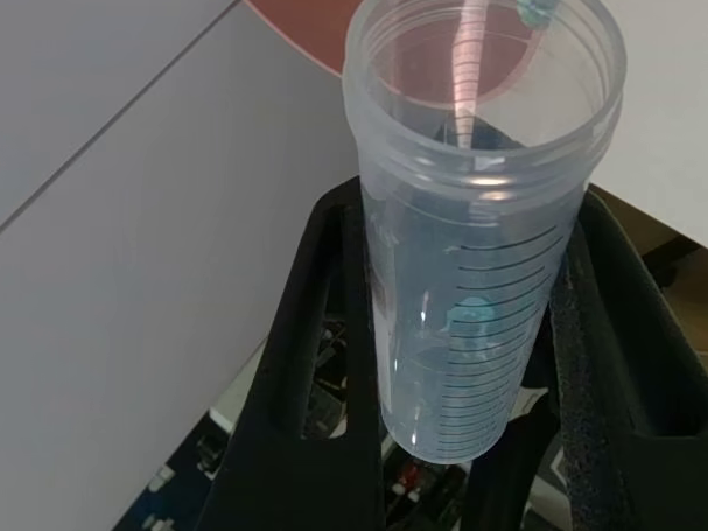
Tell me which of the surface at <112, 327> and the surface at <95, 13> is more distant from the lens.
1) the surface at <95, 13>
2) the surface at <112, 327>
2)
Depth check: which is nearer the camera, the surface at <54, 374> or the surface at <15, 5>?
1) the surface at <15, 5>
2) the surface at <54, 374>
1)
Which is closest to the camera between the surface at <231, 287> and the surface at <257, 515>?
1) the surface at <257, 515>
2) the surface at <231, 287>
1)
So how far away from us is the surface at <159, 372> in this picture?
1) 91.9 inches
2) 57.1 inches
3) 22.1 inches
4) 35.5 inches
3)
